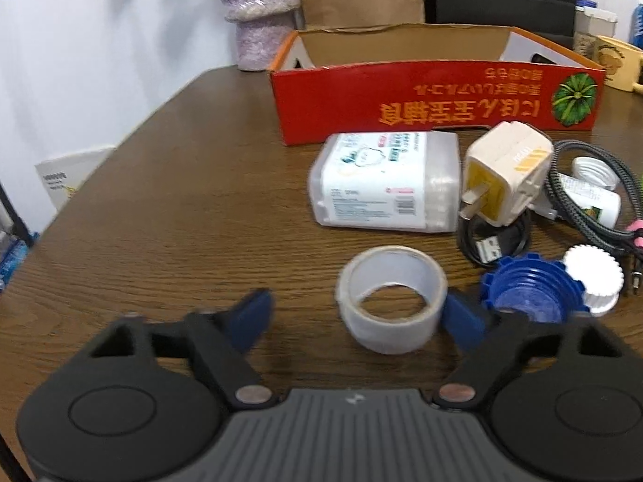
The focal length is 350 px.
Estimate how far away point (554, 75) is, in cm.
26.9
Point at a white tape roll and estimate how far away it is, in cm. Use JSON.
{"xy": [392, 300], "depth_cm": 16.8}
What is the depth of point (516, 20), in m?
0.467
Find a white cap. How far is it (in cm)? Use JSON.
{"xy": [593, 279], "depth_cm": 14.5}
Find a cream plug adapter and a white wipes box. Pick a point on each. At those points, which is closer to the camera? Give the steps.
Cream plug adapter: pixel (507, 174), depth: about 15.4 cm
White wipes box: pixel (389, 181), depth: about 18.2 cm
Compare the depths: 15.4 < 18.2
Closer: cream plug adapter
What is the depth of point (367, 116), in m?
0.291
